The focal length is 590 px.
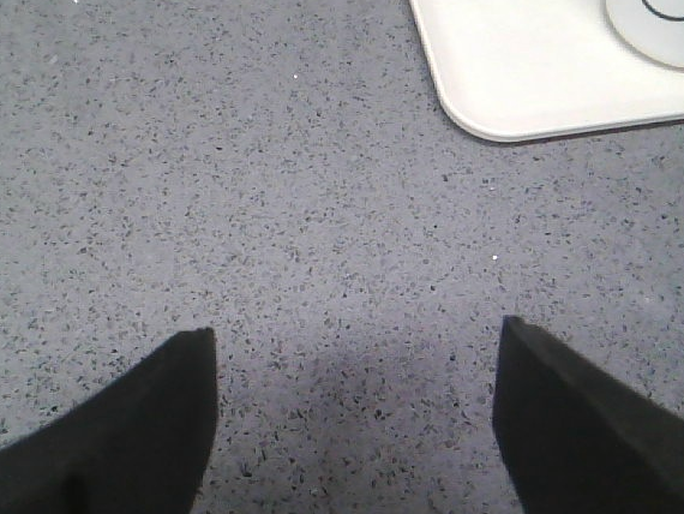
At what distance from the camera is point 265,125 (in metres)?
0.30

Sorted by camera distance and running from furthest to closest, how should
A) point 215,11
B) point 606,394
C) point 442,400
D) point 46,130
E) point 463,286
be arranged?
point 215,11, point 46,130, point 463,286, point 442,400, point 606,394

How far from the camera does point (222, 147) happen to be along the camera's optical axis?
295 mm

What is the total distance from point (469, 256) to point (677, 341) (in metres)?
0.10

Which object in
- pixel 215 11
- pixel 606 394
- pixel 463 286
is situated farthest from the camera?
pixel 215 11

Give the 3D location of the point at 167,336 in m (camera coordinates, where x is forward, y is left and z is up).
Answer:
(0.256, 0.074, -0.034)

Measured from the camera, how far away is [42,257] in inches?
10.56

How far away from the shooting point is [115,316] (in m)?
0.26

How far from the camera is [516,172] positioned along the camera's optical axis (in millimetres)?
295

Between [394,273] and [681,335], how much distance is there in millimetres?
131

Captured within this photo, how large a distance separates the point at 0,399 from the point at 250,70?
0.19 metres

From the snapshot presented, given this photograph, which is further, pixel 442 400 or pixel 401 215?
pixel 401 215

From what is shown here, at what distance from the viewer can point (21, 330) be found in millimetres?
255

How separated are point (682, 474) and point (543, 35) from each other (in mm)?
314

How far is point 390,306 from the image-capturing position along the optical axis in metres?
0.26

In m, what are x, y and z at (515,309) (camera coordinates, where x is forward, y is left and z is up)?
(0.266, -0.078, -0.024)

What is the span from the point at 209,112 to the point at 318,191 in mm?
73

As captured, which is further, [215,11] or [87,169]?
[215,11]

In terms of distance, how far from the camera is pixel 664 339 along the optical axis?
0.26 meters

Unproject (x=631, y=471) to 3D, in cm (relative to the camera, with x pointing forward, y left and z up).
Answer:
(7.3, -3.6, -2.6)

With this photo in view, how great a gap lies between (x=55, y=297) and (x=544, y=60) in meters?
0.28

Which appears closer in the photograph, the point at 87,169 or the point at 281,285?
the point at 281,285

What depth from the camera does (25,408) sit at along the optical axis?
0.797 feet
